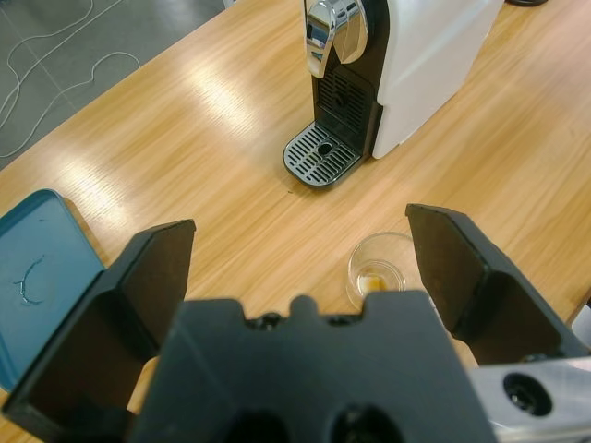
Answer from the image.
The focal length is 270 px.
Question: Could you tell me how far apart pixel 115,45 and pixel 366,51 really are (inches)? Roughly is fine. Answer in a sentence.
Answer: Pixel 115,45 and pixel 366,51 sit about 85 inches from each other.

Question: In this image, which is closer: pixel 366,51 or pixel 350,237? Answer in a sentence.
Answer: Looking at pixel 366,51 and pixel 350,237, what sits nearer the lens is pixel 366,51.

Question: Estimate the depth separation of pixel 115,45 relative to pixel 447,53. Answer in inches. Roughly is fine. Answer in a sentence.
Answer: The depth gap between pixel 447,53 and the farther pixel 115,45 is 55 inches.

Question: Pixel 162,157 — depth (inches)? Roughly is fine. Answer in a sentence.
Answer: The camera sees pixel 162,157 at a depth of 16 inches.

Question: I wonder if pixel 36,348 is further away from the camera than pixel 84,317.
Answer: Yes

